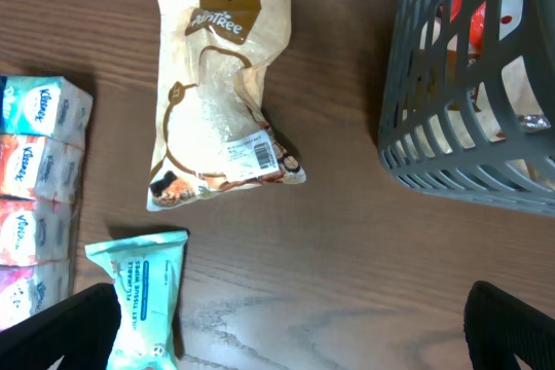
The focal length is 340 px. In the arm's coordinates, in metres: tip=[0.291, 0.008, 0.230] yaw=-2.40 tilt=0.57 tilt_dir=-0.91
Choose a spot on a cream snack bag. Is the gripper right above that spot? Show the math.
Cream snack bag: pixel (220, 154)
Going straight down, the gripper lands at: (263, 244)
Gap right in the image ≈ -0.041 m
Gap up in the image ≈ 0.085 m
Image right, in the arm's axes = (cos(yaw), sin(yaw)) = (cos(-2.40), sin(-2.40)) = (-0.737, -0.675)
Image up, in the arm's axes = (-sin(yaw), cos(yaw)) = (0.675, -0.737)
Move = gap right × image right + gap up × image up = -0.041 × (-0.737, -0.675) + 0.085 × (0.675, -0.737) = (0.088, -0.035) m
New position = tip + move = (0.291, 0.008) + (0.088, -0.035) = (0.379, -0.027) m
Distance to move = √(0.088² + (-0.035)²) = 0.095 m
Lined up (within 0.02 m)? 0.095 ≥ 0.02, so no
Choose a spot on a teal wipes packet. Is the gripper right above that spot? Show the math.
Teal wipes packet: pixel (141, 260)
Going straight down, the gripper lands at: (263, 244)
Gap right in the image ≈ -0.108 m
Gap up in the image ≈ -0.013 m
Image right, in the arm's axes = (cos(yaw), sin(yaw)) = (cos(-2.40), sin(-2.40)) = (-0.737, -0.675)
Image up, in the arm's axes = (-sin(yaw), cos(yaw)) = (0.675, -0.737)
Move = gap right × image right + gap up × image up = -0.108 × (-0.737, -0.675) + (-0.013) × (0.675, -0.737) = (0.071, 0.082) m
New position = tip + move = (0.291, 0.008) + (0.071, 0.082) = (0.362, 0.090) m
Distance to move = √(0.071² + 0.082²) = 0.108 m
Lined up (within 0.02 m)? 0.108 ≥ 0.02, so no
